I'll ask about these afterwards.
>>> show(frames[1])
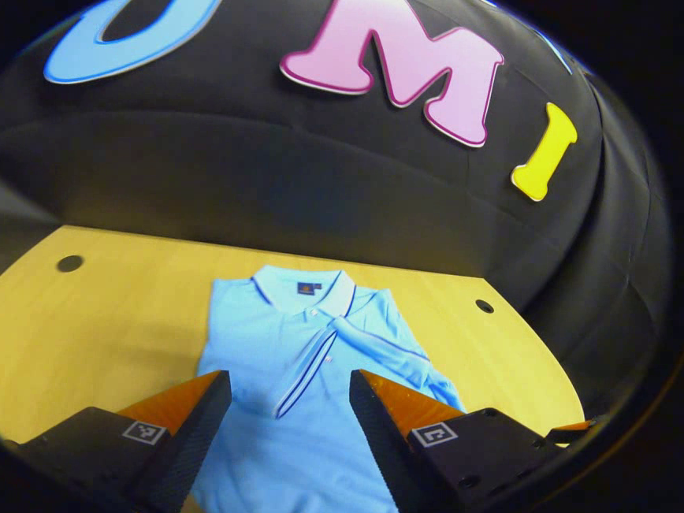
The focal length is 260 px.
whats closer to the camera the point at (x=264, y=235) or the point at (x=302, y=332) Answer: the point at (x=302, y=332)
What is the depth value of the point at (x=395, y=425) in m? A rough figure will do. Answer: approx. 0.08 metres
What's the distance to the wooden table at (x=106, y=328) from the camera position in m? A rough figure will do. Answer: approx. 0.18 metres
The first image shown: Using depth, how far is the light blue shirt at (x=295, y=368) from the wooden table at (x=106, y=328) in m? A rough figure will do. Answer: approx. 0.23 metres
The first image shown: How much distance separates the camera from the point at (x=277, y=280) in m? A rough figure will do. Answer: approx. 0.37 metres
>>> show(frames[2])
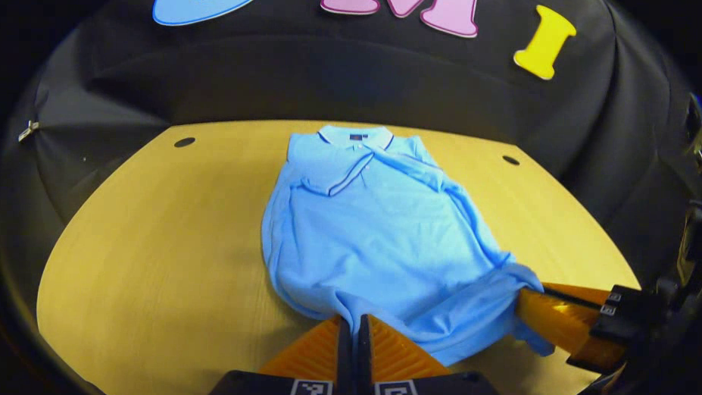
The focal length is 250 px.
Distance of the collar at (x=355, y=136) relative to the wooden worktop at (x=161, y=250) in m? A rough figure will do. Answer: approx. 0.44 metres
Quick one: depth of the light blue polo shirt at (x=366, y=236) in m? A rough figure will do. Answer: approx. 0.28 metres
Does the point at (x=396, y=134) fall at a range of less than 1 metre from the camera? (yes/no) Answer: yes
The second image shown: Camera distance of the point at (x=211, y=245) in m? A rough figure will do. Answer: approx. 0.25 metres
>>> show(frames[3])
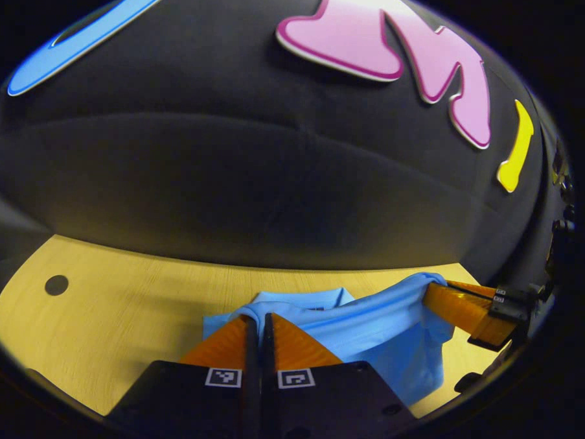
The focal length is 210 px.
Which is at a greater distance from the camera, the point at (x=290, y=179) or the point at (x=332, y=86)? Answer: the point at (x=290, y=179)
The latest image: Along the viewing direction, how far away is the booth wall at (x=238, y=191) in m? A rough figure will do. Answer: approx. 0.20 metres
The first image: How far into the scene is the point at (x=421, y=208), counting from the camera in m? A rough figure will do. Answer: approx. 0.43 metres
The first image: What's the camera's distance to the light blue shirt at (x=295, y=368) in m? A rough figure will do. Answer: approx. 0.24 metres
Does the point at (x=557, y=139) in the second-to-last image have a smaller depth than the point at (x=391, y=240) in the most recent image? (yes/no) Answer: no
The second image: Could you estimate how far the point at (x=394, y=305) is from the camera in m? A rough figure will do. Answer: approx. 0.20 metres
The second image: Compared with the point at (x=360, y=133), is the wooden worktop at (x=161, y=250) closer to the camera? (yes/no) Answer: yes
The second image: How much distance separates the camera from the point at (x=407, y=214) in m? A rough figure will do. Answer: approx. 0.31 metres
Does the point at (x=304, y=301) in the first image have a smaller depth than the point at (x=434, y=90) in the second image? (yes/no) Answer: yes
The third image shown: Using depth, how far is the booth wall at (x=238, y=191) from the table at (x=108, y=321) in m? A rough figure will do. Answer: approx. 0.25 metres
